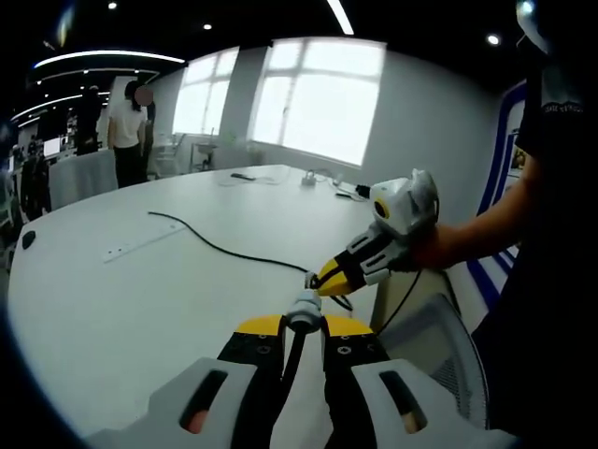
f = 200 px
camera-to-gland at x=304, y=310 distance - 0.1 m
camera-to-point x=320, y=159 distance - 2.4 m
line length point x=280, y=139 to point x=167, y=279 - 2.7 m
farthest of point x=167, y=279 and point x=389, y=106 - point x=389, y=106
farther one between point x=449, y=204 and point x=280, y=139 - point x=280, y=139
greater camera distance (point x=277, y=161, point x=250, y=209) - point x=277, y=161
